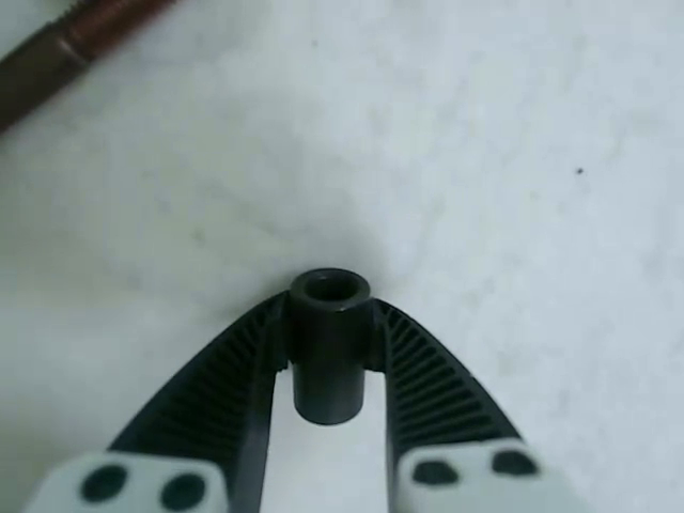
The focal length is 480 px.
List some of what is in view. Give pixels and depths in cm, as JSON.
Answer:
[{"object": "bolt shaft", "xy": [65, 43], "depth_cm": 9.5}, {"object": "black sleeve", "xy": [328, 346], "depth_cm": 11.6}]

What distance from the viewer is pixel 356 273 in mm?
126

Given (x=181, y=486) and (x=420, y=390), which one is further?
(x=420, y=390)

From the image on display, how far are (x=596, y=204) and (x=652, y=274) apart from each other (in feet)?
0.086

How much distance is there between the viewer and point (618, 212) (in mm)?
124

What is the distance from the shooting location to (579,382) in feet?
0.458

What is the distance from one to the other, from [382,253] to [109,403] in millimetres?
85

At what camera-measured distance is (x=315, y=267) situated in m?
0.125

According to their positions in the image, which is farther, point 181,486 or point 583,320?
point 583,320

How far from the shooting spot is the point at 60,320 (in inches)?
4.90

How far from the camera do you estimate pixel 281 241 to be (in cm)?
12.2

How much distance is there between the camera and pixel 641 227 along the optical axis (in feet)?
0.412

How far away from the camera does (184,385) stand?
0.305 ft

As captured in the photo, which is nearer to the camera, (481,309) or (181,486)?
(181,486)

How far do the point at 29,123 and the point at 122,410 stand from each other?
7.7 cm

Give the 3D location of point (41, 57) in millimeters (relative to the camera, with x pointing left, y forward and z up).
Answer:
(62, 95, 39)

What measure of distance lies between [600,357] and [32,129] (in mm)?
157

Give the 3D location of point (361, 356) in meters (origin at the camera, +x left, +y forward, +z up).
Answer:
(-0.002, 0.121, -0.025)
